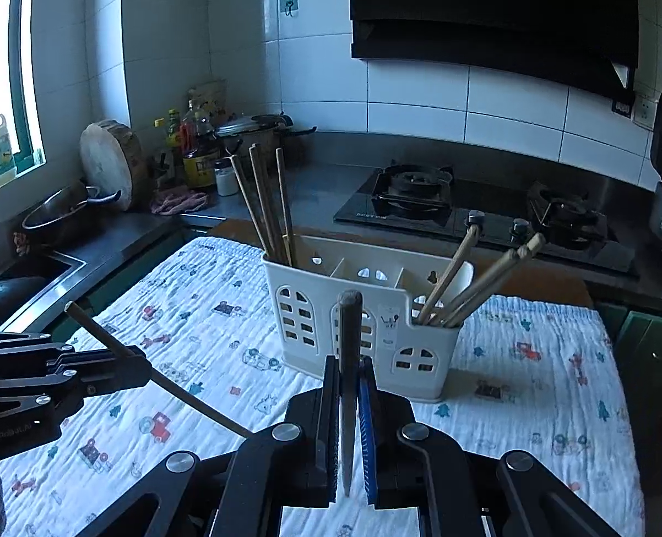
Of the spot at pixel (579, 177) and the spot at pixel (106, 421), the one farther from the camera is the spot at pixel (579, 177).
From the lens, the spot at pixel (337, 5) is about 88cm away.
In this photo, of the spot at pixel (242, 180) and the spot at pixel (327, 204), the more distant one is the spot at pixel (327, 204).
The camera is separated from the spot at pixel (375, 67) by 96cm.
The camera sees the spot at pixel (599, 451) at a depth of 24cm.
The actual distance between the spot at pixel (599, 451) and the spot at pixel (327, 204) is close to 77cm.
